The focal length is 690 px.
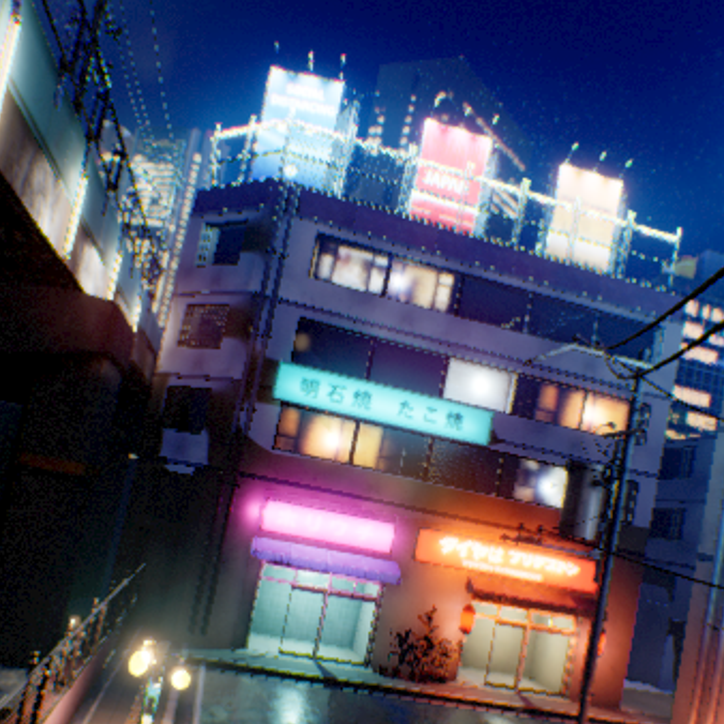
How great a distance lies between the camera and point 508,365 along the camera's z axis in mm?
25082

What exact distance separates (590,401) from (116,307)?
1730 centimetres

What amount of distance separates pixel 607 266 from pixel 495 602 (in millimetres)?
14903

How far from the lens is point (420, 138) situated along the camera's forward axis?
28.3 m

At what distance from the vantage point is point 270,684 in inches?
744

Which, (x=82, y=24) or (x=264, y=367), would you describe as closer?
(x=82, y=24)

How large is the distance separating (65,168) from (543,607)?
1951cm

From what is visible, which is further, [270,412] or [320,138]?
[320,138]

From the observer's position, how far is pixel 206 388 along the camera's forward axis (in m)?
23.7

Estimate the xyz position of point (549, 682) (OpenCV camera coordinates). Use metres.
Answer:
(7.28, 12.43, 24.96)

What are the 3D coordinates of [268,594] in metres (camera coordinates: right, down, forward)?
(-3.56, 8.91, 25.13)

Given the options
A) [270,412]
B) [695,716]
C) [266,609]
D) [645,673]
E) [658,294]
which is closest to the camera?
[695,716]

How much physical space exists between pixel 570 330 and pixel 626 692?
15220mm

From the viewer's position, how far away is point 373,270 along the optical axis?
83.2ft

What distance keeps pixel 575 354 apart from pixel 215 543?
48.0ft

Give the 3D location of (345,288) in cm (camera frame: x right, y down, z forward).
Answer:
(-55, -240, 2438)

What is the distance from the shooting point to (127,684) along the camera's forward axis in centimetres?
1579

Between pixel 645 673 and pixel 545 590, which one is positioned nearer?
pixel 545 590

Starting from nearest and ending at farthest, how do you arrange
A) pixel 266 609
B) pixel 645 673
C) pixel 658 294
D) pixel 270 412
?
pixel 270 412, pixel 266 609, pixel 658 294, pixel 645 673

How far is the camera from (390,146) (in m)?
79.6

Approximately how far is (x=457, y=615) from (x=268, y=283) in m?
13.3

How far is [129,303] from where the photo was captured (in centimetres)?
2366

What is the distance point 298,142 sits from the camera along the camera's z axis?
87.1ft
